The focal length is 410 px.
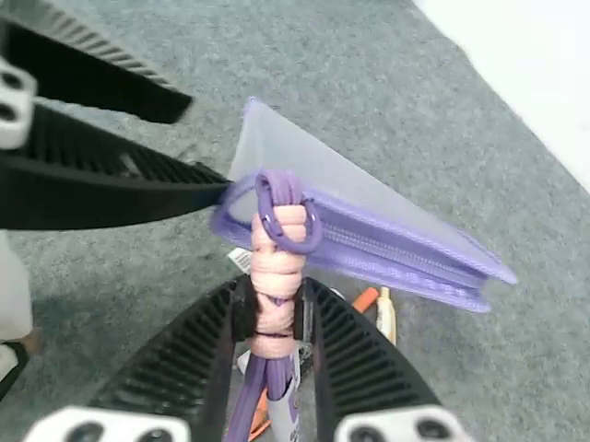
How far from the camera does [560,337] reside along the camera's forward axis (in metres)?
0.33

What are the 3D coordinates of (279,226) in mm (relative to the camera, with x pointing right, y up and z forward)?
(-7, -2, 117)

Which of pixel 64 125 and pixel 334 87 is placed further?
pixel 334 87

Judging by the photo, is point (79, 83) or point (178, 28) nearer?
point (79, 83)

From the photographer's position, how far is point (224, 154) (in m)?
0.34

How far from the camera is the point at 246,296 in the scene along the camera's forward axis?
11.8 centimetres

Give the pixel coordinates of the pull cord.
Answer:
(277, 241)

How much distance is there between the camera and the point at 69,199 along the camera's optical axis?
0.10 m

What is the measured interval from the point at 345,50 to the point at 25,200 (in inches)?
16.13

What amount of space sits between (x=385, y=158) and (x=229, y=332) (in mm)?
305

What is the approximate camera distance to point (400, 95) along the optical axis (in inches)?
17.11

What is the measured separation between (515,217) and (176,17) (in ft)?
1.24

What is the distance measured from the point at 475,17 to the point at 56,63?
1.528ft

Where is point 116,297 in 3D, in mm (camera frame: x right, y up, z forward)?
(-120, -49, 267)

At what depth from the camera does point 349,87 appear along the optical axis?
1.375ft

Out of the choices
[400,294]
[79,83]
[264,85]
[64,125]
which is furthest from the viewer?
[264,85]

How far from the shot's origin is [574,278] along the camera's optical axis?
36.8cm

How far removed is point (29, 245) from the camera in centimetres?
26.9
